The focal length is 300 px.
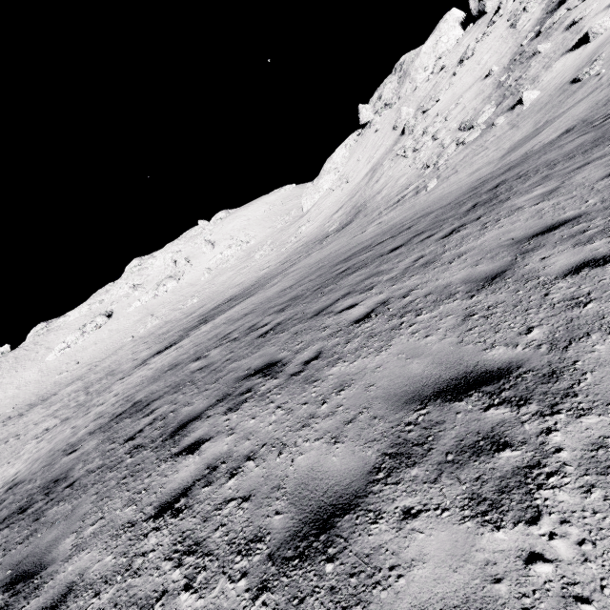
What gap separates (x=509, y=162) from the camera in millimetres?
13477

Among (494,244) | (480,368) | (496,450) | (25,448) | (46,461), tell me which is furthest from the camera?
(25,448)

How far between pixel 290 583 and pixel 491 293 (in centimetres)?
400

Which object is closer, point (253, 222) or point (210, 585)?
point (210, 585)

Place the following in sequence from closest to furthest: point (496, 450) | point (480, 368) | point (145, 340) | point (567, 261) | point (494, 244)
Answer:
point (496, 450), point (480, 368), point (567, 261), point (494, 244), point (145, 340)

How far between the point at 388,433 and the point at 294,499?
1.01m

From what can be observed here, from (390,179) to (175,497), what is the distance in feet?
108

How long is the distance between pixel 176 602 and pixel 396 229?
1409cm

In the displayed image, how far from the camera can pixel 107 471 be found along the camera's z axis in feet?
19.0

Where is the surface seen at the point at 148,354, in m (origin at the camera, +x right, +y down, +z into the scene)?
(-15.33, 4.80, 29.81)

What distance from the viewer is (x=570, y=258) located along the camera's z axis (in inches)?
156

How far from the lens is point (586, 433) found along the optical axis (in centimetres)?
194

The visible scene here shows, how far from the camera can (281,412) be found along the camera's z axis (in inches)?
165

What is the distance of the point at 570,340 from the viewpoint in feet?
8.87

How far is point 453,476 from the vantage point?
213 centimetres

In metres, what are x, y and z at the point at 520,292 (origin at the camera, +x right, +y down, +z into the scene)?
(2.73, -0.16, 3.85)

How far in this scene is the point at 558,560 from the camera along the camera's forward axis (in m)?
1.49

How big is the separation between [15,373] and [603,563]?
76.3 meters

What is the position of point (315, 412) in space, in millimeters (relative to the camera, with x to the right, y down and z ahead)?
(123, 1322, 3760)

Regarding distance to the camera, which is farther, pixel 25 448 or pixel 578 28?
pixel 25 448

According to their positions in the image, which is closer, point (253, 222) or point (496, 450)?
point (496, 450)

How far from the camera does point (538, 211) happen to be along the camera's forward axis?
6293 millimetres

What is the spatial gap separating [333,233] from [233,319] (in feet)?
62.2
